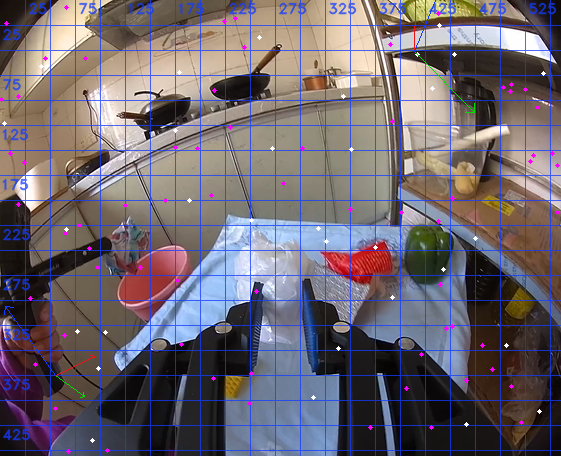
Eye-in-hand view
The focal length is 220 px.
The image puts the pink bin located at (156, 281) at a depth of 55 cm.
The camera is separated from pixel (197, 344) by 6 cm.
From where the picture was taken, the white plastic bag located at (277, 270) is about 12 cm away.
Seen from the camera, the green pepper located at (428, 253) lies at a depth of 25 cm.
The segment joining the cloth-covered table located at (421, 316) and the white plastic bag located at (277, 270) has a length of 25 cm.
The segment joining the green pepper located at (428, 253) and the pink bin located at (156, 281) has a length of 66 cm.
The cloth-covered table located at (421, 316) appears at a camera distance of 24 cm.
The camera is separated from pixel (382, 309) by 27 cm.
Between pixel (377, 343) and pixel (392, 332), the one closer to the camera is pixel (377, 343).
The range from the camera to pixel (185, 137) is 70 cm.
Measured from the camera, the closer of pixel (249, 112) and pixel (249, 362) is pixel (249, 362).
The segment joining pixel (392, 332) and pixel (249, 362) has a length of 25 cm.
